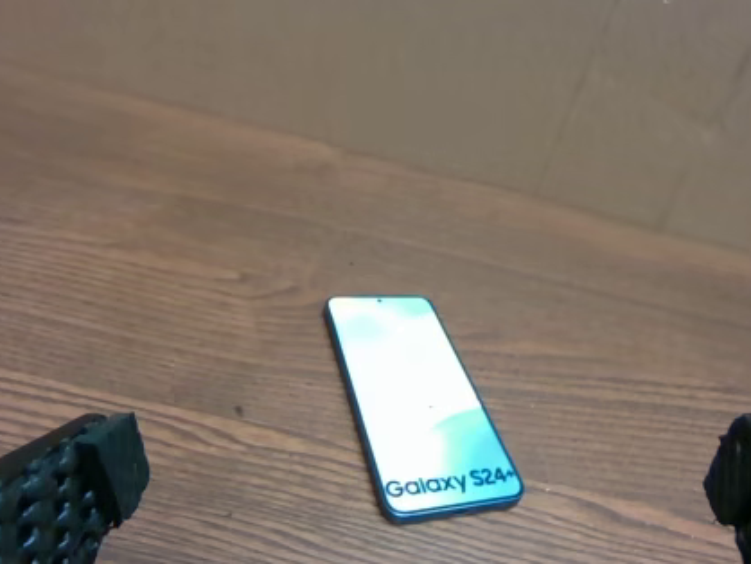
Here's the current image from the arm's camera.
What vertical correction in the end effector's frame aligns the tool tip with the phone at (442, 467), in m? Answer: You'd move 0.157 meters down.
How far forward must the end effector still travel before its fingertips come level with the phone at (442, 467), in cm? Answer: Around 14.1 centimeters to go.
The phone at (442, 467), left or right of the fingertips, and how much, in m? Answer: About 0.019 meters to the right, I think.
